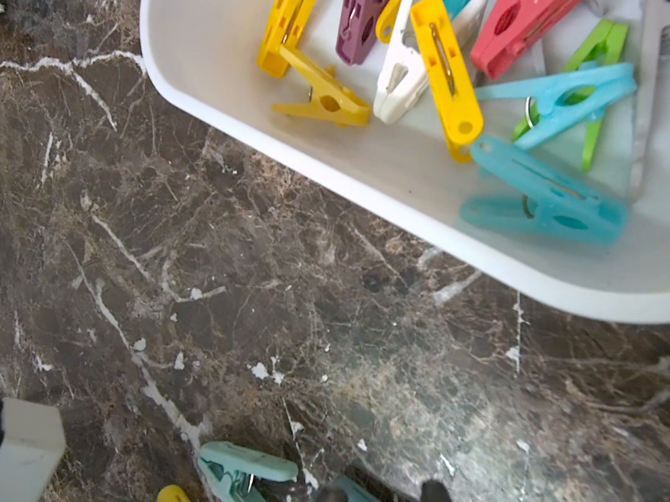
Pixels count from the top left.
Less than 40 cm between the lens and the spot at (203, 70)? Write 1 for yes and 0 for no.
1

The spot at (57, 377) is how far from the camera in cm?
33.0 cm

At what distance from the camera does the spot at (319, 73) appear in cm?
19.7 cm

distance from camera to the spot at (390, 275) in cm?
18.5 cm

